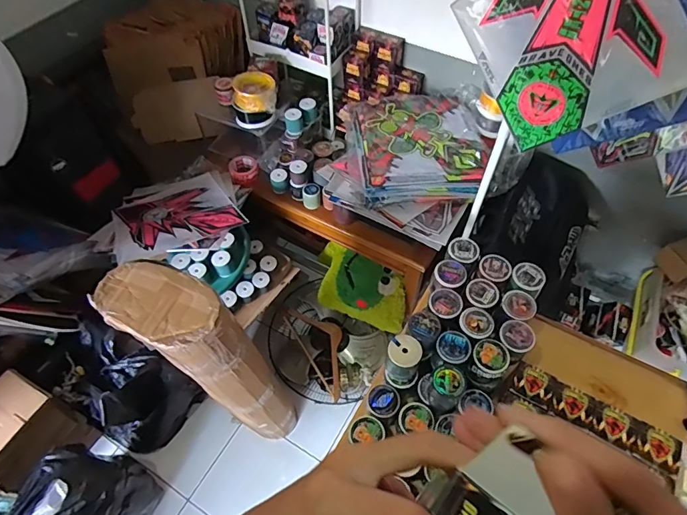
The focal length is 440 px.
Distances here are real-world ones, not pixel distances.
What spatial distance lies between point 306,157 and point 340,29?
42.1 centimetres

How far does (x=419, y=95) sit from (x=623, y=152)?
713 millimetres

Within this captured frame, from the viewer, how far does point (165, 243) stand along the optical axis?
1.264 meters

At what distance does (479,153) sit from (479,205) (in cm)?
16.2

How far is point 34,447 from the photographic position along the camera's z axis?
122.6 cm

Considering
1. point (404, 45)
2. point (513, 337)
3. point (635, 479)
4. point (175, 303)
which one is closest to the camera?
point (635, 479)

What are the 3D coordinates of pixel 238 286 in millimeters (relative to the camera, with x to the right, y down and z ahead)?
(-338, 93, 1416)

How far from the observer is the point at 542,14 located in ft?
2.689

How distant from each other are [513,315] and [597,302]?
1085mm

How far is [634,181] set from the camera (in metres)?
1.510

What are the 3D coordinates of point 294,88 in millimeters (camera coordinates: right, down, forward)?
(-204, -708, 1848)

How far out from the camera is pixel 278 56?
149.9 cm

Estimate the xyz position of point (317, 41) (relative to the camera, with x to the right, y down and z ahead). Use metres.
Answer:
(-0.084, -0.703, 1.433)

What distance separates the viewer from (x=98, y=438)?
4.935 feet

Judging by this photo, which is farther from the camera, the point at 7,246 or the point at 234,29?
the point at 234,29

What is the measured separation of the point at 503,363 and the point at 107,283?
0.743m

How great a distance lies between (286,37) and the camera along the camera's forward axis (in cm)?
145.1

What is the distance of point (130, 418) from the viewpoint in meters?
1.321

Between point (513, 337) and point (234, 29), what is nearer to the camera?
point (513, 337)

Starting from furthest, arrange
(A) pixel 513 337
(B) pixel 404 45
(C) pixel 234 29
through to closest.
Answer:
1. (C) pixel 234 29
2. (B) pixel 404 45
3. (A) pixel 513 337

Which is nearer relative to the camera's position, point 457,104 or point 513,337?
point 513,337

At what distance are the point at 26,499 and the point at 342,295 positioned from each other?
0.987m

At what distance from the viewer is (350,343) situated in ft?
5.433
